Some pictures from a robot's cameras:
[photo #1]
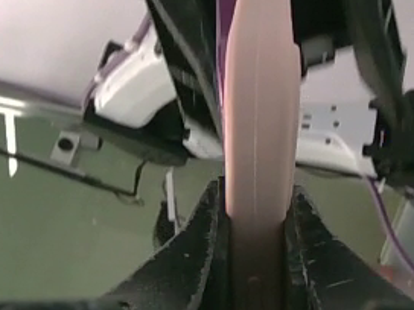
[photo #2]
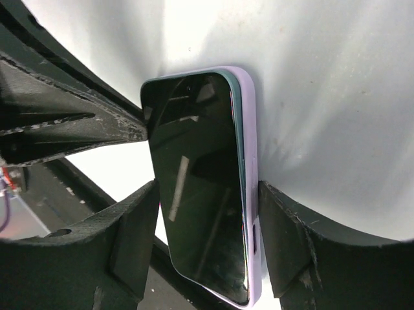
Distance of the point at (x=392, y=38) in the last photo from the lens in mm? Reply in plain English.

Roughly 98 mm from the viewpoint.

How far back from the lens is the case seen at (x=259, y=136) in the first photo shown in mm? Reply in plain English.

110 mm from the camera.

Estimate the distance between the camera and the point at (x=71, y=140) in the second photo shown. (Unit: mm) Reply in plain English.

That's 153 mm.

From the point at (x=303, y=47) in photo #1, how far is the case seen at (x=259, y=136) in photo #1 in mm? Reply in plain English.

It comes to 174 mm.

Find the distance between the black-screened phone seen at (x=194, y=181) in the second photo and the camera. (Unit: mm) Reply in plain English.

It's about 152 mm away.

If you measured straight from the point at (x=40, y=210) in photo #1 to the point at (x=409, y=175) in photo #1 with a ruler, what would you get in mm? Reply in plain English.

Somewhere around 986 mm.

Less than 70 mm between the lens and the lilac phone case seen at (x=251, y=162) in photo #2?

No.

